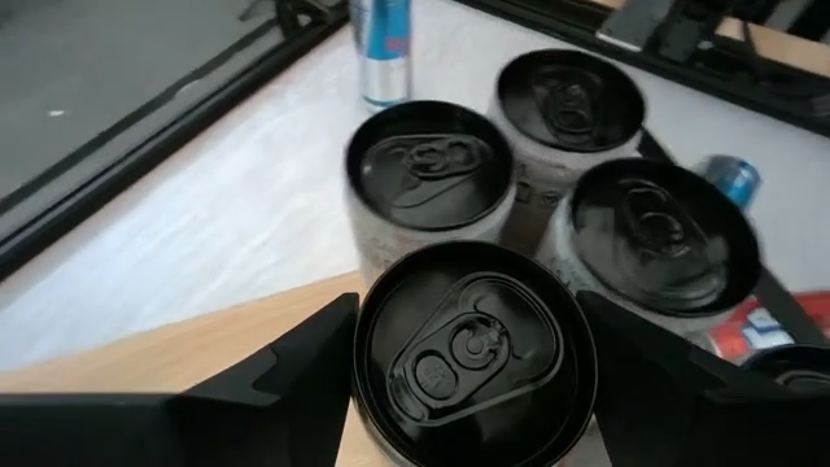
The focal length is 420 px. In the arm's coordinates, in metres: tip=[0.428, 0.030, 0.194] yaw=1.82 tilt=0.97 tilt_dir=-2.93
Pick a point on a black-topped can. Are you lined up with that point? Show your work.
Black-topped can: pixel (470, 349)
Spot straight below the gripper: (457, 310)
Error right in the image ≈ 0.001 m
Error up in the image ≈ -0.016 m
Image right, in the arm's axes = (cos(yaw), sin(yaw)) = (cos(1.82), sin(1.82)) = (-0.247, 0.969)
Image up, in the arm's axes = (-sin(yaw), cos(yaw)) = (-0.969, -0.247)
Move = error right · image right + error up · image up = 0.001 · (-0.247, 0.969) + (-0.016) · (-0.969, -0.247) = (0.015, 0.005) m
Goal = tip + move = (0.428, 0.030) + (0.015, 0.005) = (0.443, 0.035) m
Length of the move = √(0.015² + 0.005²) = 0.016 m
Lined up (within 0.02 m)? 0.016 < 0.02, so yes
